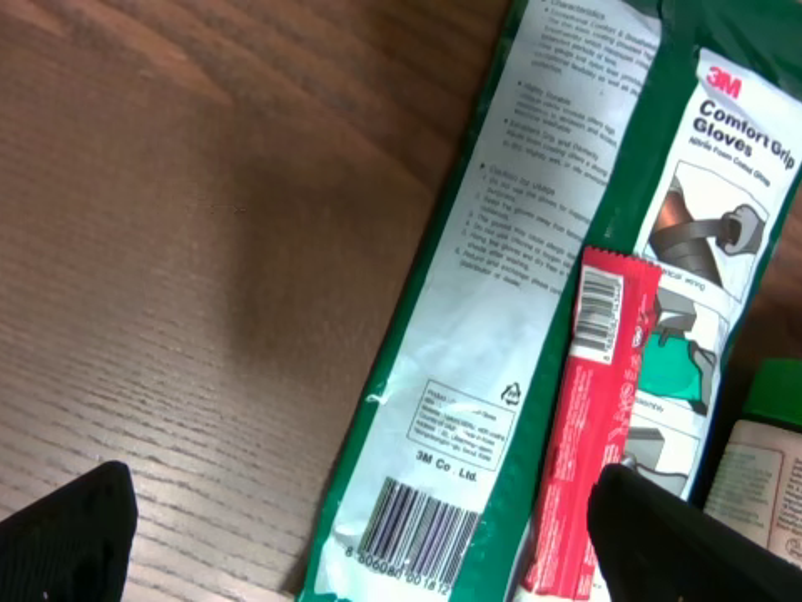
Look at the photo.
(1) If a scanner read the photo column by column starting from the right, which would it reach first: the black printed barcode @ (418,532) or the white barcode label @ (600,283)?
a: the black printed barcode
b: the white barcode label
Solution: b
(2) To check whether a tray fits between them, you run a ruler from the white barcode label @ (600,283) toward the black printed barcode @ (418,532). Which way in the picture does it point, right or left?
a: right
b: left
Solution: b
